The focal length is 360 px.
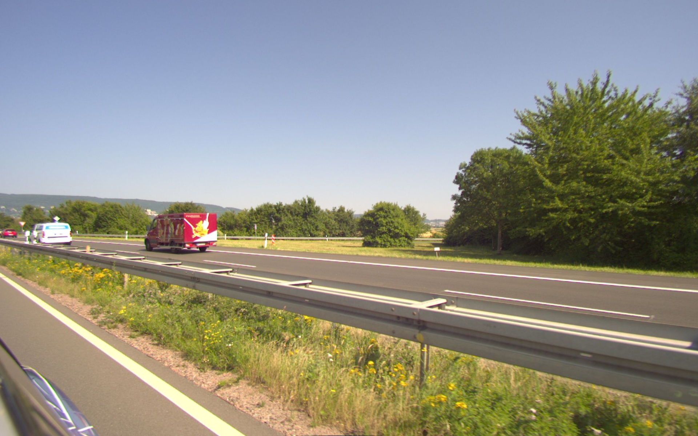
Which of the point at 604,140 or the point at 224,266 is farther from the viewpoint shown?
the point at 604,140

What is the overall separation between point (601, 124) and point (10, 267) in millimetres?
28579

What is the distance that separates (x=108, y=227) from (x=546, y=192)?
80761mm

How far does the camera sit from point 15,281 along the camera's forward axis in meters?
9.76

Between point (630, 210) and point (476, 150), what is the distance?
39.4 ft

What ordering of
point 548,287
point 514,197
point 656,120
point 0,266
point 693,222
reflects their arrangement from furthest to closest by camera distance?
1. point 514,197
2. point 656,120
3. point 693,222
4. point 0,266
5. point 548,287

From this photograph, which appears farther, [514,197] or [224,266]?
[514,197]

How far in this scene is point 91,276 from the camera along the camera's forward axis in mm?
9391

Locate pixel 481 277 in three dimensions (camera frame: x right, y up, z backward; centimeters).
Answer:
(424, -182, -1110)

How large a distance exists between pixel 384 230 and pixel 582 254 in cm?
2451

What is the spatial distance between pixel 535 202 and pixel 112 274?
22281mm

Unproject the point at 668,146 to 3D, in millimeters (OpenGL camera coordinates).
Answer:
(17211, 3605, -19207)

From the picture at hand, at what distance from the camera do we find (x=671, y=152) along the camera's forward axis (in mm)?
18808

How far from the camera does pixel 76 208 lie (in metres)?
78.0

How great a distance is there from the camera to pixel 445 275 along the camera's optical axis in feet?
37.8

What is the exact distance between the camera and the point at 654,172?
18.9m

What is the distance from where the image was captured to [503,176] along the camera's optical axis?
1097 inches

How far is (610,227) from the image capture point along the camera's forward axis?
20.2 meters

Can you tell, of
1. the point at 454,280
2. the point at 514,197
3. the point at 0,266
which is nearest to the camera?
the point at 454,280

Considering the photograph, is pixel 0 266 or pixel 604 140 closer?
pixel 0 266

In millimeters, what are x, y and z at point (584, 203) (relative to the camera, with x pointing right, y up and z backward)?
(13353, 697, -20070)

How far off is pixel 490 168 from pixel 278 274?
25159mm

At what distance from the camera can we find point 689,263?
18.3 metres
